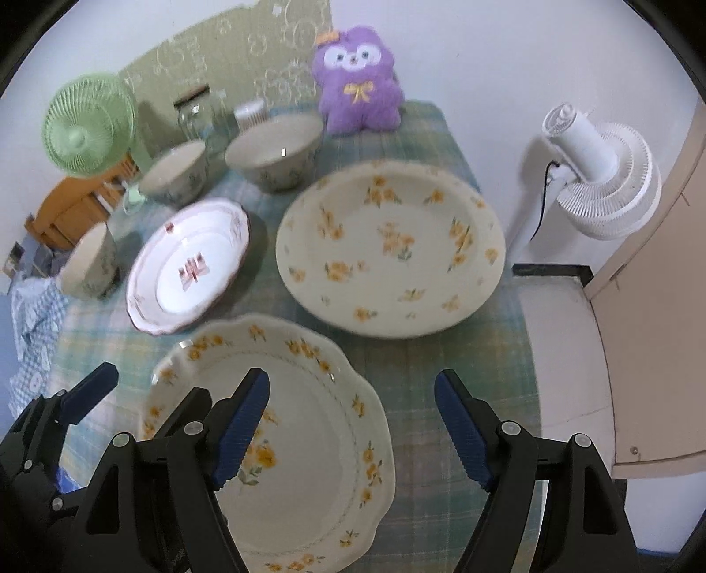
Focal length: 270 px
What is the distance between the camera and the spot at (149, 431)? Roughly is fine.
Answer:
0.17 m
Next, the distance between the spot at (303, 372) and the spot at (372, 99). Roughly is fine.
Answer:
0.39 m
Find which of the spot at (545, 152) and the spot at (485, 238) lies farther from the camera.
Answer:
the spot at (545, 152)
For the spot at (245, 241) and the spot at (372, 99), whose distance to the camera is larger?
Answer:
the spot at (372, 99)
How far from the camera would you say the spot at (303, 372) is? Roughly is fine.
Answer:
0.20 m
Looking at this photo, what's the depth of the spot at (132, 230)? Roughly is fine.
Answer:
0.36 m
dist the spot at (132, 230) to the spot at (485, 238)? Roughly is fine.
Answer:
0.53 m
